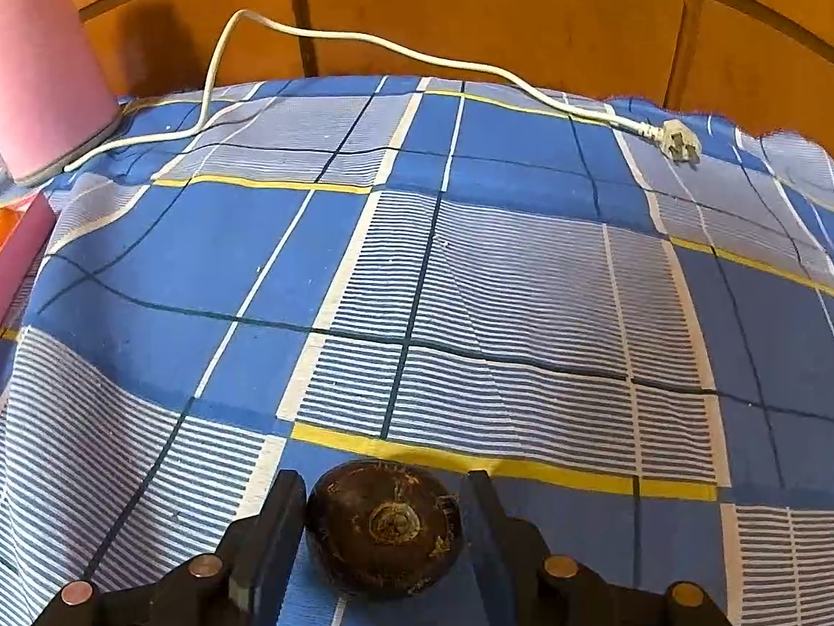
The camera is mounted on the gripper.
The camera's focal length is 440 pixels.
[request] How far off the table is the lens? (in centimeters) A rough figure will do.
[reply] 14
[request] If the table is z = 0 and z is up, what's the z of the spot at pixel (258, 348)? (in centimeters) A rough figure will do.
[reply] 0
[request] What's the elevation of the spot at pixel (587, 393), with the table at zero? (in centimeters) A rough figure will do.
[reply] 0
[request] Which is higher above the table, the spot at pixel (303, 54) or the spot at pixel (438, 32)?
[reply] spot at pixel (438, 32)
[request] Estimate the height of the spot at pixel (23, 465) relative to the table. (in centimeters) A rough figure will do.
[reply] 3
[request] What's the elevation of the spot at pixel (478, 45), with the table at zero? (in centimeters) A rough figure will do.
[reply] 3
